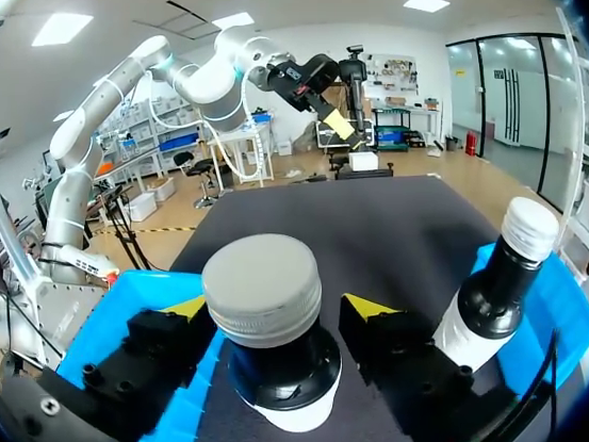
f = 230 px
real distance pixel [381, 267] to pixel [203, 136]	4.31 meters.
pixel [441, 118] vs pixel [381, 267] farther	Pixel [441, 118].
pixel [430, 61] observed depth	3.12 meters.
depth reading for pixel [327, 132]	3.52 meters.
